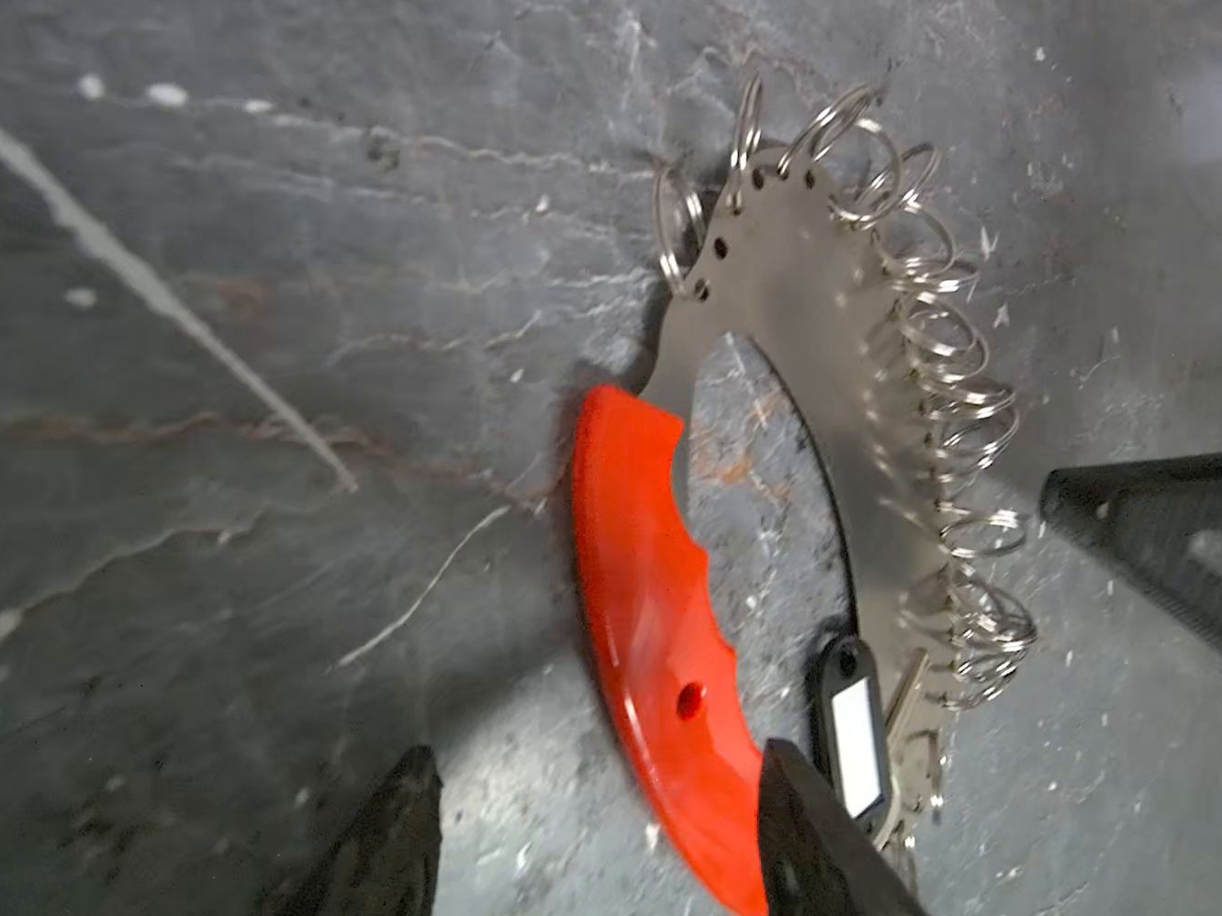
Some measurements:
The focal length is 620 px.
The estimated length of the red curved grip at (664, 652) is 11 cm.
